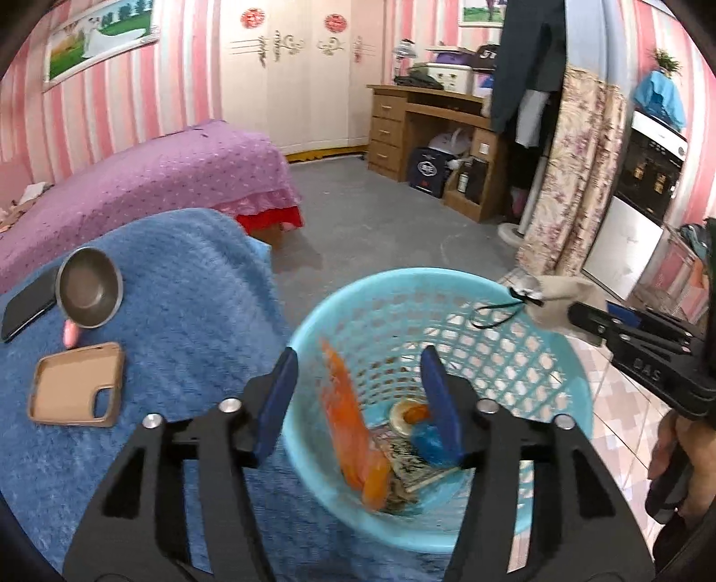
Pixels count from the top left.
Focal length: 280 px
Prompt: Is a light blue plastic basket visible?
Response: yes

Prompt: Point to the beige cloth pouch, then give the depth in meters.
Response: column 560, row 300, 0.170 m

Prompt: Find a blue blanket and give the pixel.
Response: column 179, row 291

